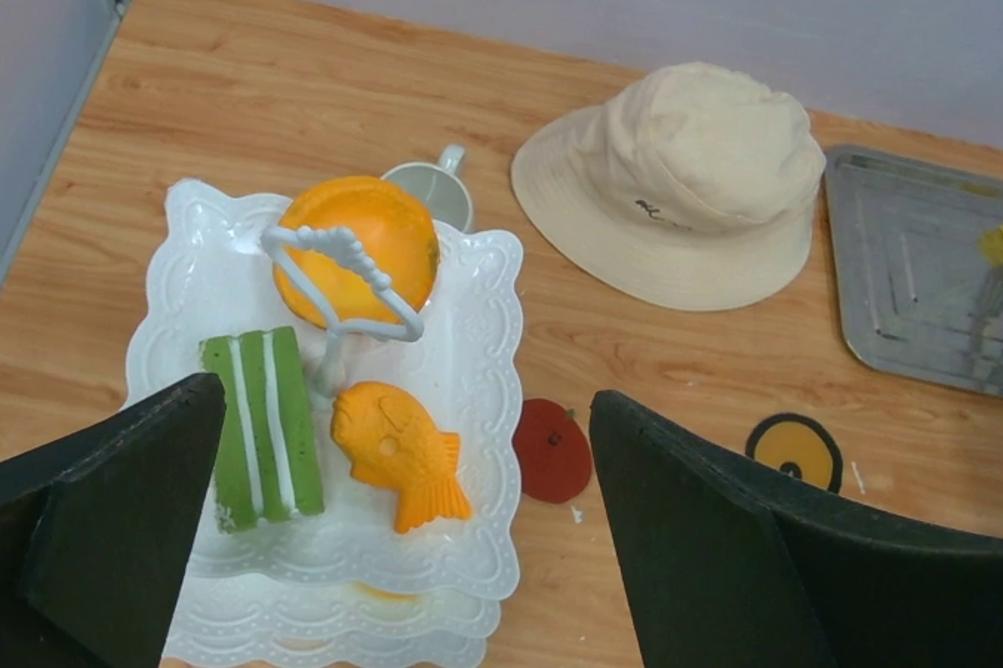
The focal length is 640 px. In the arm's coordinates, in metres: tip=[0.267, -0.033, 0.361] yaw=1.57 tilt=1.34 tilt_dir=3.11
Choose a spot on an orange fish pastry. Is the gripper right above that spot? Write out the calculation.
Orange fish pastry: pixel (390, 439)
Spot straight below the gripper: (376, 478)
Offset right in the image ≈ 0.004 m
Offset up in the image ≈ 0.013 m
Image right, in the arm's axes = (cos(yaw), sin(yaw)) = (cos(1.57), sin(1.57)) = (0.001, 1.000)
Image up, in the arm's axes = (-sin(yaw), cos(yaw)) = (-1.000, 0.001)
Move = offset right × image right + offset up × image up = 0.004 × (0.001, 1.000) + 0.013 × (-1.000, 0.001) = (-0.013, 0.004) m
Target = tip + move = (0.267, -0.033) + (-0.013, 0.004) = (0.254, -0.029) m
Length of the move = √((-0.013)² + 0.004²) = 0.014 m
Lined up (within 0.02 m)? 0.014 < 0.02, so yes
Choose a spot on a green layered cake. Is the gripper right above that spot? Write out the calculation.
Green layered cake: pixel (268, 483)
Spot straight below the gripper: (376, 478)
Offset right in the image ≈ -0.035 m
Offset up in the image ≈ -0.007 m
Image right, in the arm's axes = (cos(yaw), sin(yaw)) = (cos(1.57), sin(1.57)) = (0.001, 1.000)
Image up, in the arm's axes = (-sin(yaw), cos(yaw)) = (-1.000, 0.001)
Move = offset right × image right + offset up × image up = -0.035 × (0.001, 1.000) + (-0.007) × (-1.000, 0.001) = (0.007, -0.035) m
Target = tip + move = (0.267, -0.033) + (0.007, -0.035) = (0.274, -0.068) m
Length of the move = √(0.007² + (-0.035)²) = 0.036 m
Lined up (within 0.02 m)? 0.036 ≥ 0.02, so no
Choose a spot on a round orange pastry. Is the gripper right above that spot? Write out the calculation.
Round orange pastry: pixel (363, 205)
Spot straight below the gripper: (376, 478)
Offset right in the image ≈ -0.011 m
Offset up in the image ≈ 0.096 m
Image right, in the arm's axes = (cos(yaw), sin(yaw)) = (cos(1.57), sin(1.57)) = (0.001, 1.000)
Image up, in the arm's axes = (-sin(yaw), cos(yaw)) = (-1.000, 0.001)
Move = offset right × image right + offset up × image up = -0.011 × (0.001, 1.000) + 0.096 × (-1.000, 0.001) = (-0.096, -0.011) m
Target = tip + move = (0.267, -0.033) + (-0.096, -0.011) = (0.171, -0.044) m
Length of the move = √((-0.096)² + (-0.011)²) = 0.097 m
Lined up (within 0.02 m)? 0.097 ≥ 0.02, so no
